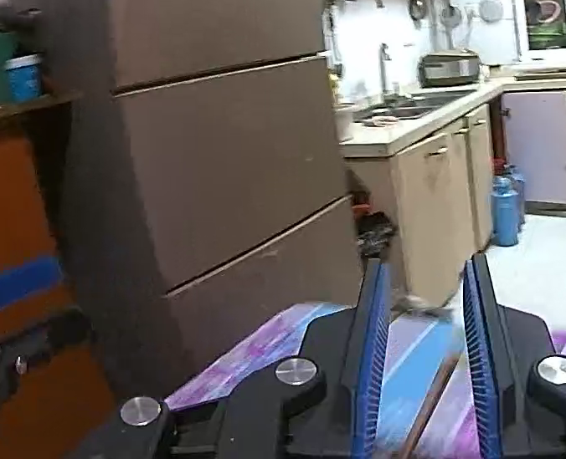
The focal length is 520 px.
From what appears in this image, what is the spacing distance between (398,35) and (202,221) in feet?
7.333

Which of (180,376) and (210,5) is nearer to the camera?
(210,5)

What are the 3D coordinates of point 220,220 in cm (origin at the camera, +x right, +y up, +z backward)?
(-11.8, 1.5, -97.2)

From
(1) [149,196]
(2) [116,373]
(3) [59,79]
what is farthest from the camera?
(2) [116,373]

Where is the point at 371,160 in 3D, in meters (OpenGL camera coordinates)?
(0.286, 0.223, -1.651)

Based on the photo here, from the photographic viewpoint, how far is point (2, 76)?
841mm

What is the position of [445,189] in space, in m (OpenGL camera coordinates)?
(0.635, 0.152, -1.948)

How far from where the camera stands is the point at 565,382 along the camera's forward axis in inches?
2.74

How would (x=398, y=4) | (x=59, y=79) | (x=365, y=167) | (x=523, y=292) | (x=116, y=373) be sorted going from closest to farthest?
(x=59, y=79) → (x=116, y=373) → (x=365, y=167) → (x=523, y=292) → (x=398, y=4)

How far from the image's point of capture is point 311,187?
1.156m

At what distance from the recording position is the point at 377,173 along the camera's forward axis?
5.433 feet

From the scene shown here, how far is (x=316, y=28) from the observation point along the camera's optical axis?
3.652 feet

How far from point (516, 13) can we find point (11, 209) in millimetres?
3085

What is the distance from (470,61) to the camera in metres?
2.736

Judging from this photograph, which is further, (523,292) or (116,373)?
(523,292)

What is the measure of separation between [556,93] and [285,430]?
286.9cm

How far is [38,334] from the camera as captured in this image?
20.9cm

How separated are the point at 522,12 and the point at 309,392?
11.338 feet

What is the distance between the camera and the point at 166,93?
0.850m

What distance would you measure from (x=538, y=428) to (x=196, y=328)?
911 millimetres

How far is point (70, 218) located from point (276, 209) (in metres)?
0.475

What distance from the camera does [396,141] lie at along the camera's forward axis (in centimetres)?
163.2
